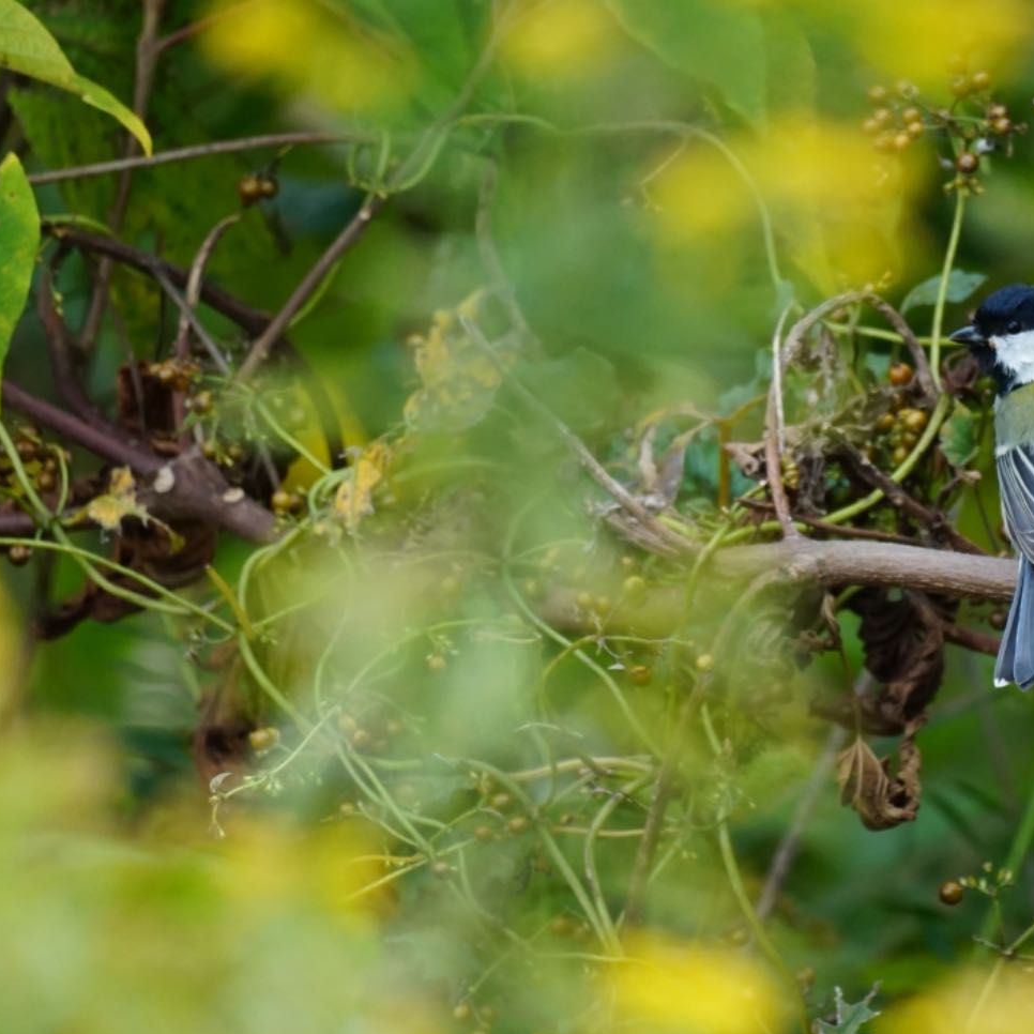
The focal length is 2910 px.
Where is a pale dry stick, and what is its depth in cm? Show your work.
Location: (781, 426)
Endpoints: (781, 538), (786, 310)
Size in pixels = √((786 − 781)² + (538 − 310)²) = 228 px
Actual size ≈ 7.4 cm
Distance from the camera = focal length × actual size / size in pixels = 2910 × 7.4 / 228 = 94.4 cm
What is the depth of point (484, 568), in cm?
99.0
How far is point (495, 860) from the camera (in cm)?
96.5
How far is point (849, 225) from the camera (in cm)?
109.8
